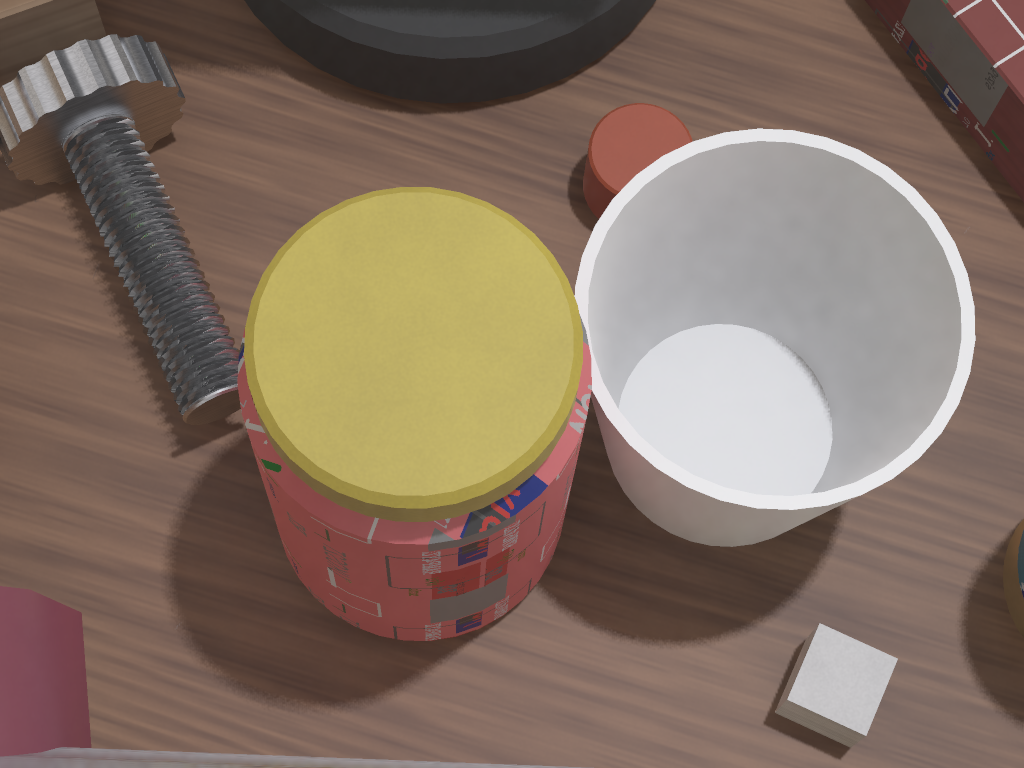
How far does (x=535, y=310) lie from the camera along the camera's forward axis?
1.399ft

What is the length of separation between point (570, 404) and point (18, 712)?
0.13 meters

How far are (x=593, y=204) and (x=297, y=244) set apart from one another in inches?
6.07

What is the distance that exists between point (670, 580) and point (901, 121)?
0.14m

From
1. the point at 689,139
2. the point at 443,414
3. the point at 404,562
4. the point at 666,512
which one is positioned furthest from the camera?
the point at 689,139

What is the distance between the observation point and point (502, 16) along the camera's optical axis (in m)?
0.55

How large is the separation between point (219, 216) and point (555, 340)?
17.3cm

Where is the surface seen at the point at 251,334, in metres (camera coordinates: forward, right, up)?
(0.424, -0.051, 0.010)

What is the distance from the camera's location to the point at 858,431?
531 millimetres

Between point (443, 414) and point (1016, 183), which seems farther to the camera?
point (1016, 183)

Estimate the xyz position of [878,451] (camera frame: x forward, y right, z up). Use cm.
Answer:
(49.9, 8.4, -1.6)

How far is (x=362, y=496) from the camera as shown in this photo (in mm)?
415

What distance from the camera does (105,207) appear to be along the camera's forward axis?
1.762 feet

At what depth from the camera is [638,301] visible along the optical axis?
52.6 cm

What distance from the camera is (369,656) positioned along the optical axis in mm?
537

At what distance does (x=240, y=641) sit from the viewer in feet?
1.76

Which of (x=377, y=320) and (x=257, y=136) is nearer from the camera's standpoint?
(x=377, y=320)

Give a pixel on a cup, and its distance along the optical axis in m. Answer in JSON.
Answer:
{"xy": [769, 332], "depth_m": 0.560}

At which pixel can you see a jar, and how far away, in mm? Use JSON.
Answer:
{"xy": [416, 408], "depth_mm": 420}
